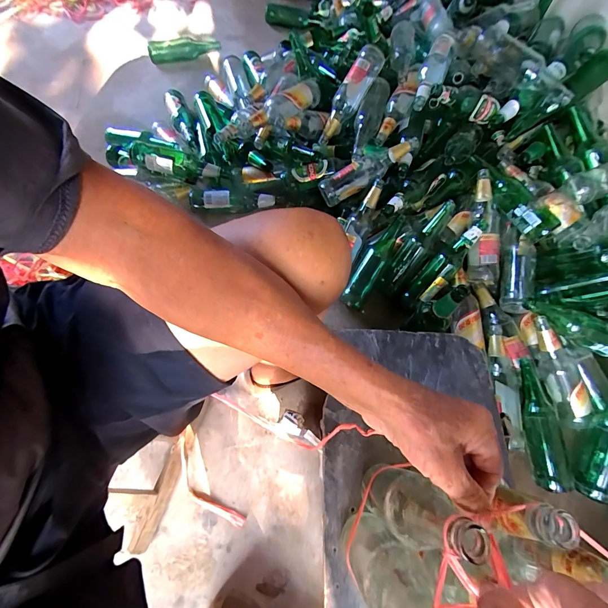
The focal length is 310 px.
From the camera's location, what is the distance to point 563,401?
0.717 m

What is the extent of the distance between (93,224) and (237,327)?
117mm

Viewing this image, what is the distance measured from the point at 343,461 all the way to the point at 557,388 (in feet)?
1.899

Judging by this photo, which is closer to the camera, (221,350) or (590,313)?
(221,350)

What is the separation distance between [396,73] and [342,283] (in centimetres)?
93.6

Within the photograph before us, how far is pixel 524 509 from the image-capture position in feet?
0.839

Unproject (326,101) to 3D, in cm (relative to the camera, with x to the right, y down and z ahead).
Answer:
(7.2, -65.9, 102.0)

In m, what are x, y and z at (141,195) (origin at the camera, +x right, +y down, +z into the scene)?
(-0.115, -0.077, 0.223)

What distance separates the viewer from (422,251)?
792 millimetres

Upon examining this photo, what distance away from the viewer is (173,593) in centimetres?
58.5

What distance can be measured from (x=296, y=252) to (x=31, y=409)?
0.269m

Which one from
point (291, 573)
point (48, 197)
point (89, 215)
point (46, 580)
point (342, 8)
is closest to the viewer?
point (48, 197)

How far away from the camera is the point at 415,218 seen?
0.852m

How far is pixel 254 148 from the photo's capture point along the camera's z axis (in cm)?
90.4

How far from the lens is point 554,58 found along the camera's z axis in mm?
821

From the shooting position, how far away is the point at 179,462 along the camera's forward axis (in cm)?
66.1

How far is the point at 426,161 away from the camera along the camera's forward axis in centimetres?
86.3

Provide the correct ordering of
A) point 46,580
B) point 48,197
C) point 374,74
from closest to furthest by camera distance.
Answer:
point 48,197 → point 46,580 → point 374,74

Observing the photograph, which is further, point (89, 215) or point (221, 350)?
point (221, 350)

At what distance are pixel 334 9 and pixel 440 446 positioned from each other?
164.8 centimetres

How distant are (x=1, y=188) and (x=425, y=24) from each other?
1.292 m

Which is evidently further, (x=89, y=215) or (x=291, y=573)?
(x=291, y=573)

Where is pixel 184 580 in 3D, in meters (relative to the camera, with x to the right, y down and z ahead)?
(-0.227, 0.526, 0.597)
